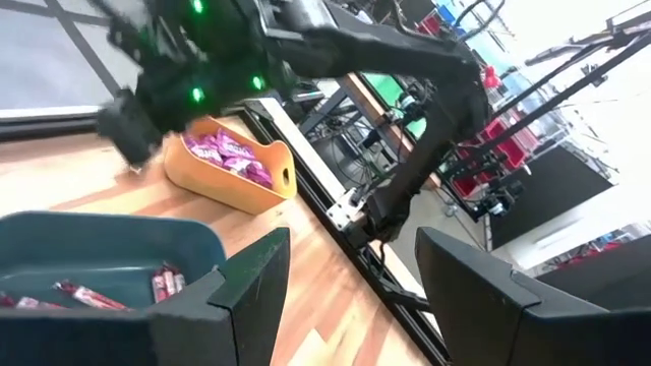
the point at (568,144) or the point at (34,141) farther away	the point at (568,144)
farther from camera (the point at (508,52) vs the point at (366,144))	the point at (508,52)
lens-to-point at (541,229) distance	13ft
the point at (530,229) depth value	13ft
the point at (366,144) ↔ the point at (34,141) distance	9ft
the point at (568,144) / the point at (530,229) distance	4ft
